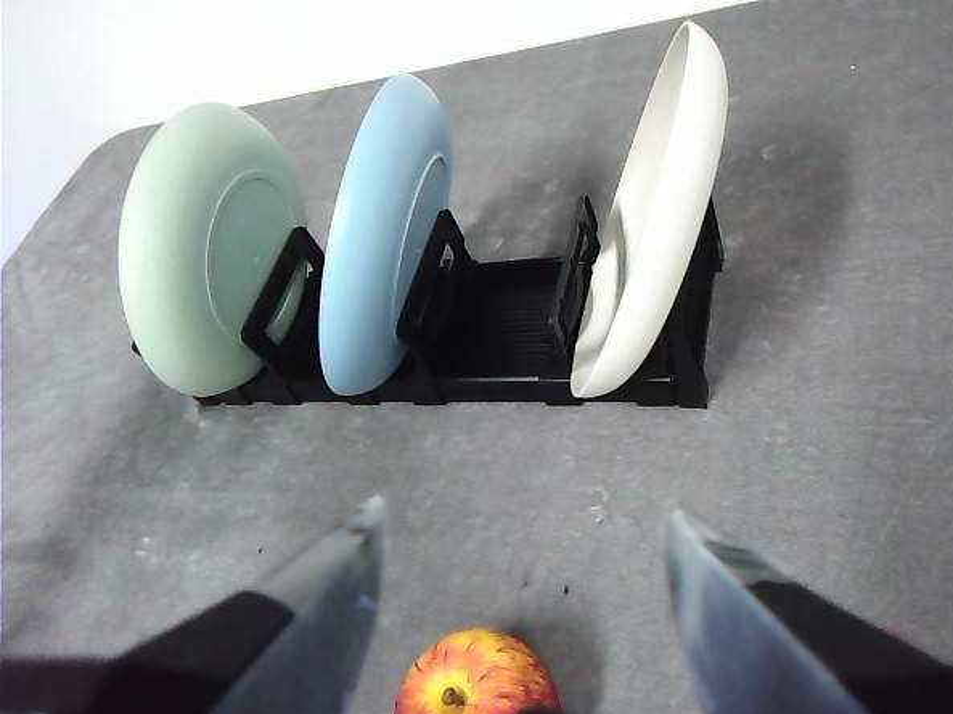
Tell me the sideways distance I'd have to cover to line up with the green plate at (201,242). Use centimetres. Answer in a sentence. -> The arm's lateral step to align the jaws with the green plate at (201,242) is 19.2 cm left.
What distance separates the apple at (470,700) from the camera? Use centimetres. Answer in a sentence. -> The apple at (470,700) has a depth from the camera of 31.3 cm.
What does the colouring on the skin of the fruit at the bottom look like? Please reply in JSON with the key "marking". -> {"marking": "red streaks over yellow"}
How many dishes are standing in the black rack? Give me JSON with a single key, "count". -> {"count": 3}
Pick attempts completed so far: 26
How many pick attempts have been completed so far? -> 26 pick attempts
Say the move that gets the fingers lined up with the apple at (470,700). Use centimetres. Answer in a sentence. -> Centering the claw on the apple at (470,700) means moving it 2.4 cm left and 16.7 cm down.
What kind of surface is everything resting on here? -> A grey, slightly mottled surface
